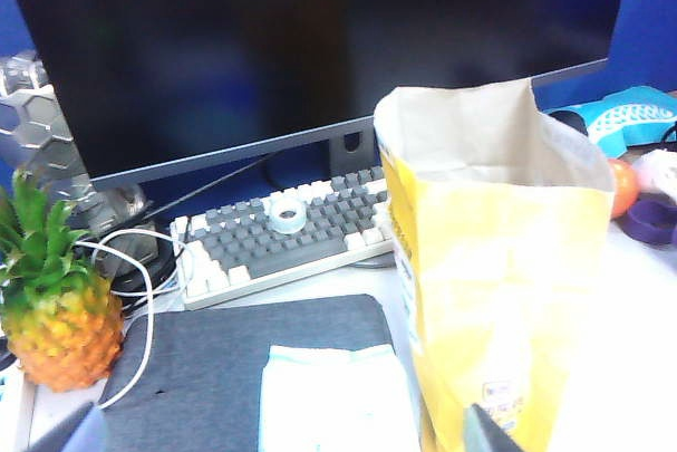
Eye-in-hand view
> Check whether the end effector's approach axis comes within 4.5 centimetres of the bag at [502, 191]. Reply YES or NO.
NO
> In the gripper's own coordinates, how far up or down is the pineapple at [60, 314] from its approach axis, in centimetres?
Move 22.2 centimetres down.
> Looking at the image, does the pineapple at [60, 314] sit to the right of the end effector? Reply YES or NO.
NO
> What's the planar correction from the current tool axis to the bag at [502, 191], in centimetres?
It's 9.8 centimetres right and 4.2 centimetres down in the gripper's frame.
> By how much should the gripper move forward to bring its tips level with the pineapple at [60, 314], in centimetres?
That'd be 28.1 centimetres.
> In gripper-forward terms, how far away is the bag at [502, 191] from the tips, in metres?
0.172 metres forward.
